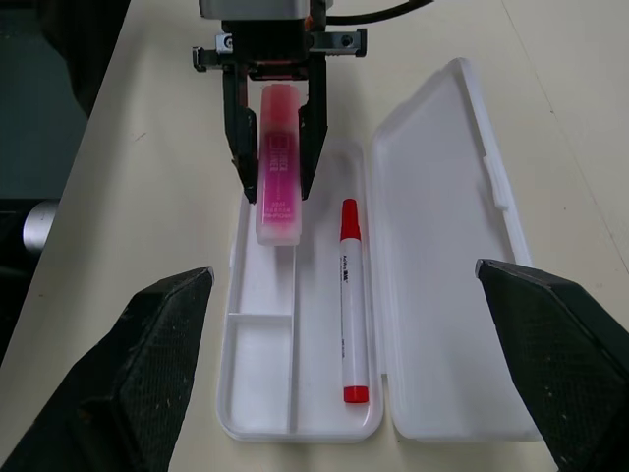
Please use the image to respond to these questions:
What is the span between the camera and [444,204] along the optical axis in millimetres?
202

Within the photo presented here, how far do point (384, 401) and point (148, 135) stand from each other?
25.0cm

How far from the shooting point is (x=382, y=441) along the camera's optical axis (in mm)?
199

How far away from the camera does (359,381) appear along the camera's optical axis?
8.14 inches

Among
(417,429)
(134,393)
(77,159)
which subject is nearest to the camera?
(134,393)

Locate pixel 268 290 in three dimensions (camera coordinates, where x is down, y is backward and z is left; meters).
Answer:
(0.033, -0.236, 0.024)

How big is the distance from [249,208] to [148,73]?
0.17 m

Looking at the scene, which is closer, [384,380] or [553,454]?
[553,454]

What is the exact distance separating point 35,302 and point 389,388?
0.21 meters

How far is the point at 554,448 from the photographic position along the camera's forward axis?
0.234 ft

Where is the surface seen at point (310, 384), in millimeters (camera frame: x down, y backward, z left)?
(82, -212, -1)

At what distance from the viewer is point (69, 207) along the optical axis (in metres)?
0.27

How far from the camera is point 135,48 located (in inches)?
13.61

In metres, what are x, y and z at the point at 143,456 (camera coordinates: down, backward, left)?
(0.036, -0.062, 0.027)

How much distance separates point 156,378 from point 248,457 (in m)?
0.15

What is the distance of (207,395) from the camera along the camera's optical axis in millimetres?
208

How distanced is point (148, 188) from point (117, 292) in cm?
7.8

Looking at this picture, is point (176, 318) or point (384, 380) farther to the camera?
point (384, 380)

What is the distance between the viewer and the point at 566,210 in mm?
285

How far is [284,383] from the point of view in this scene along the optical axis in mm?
212

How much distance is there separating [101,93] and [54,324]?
0.20 metres

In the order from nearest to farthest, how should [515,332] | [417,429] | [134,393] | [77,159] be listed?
1. [134,393]
2. [515,332]
3. [417,429]
4. [77,159]

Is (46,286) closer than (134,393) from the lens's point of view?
No
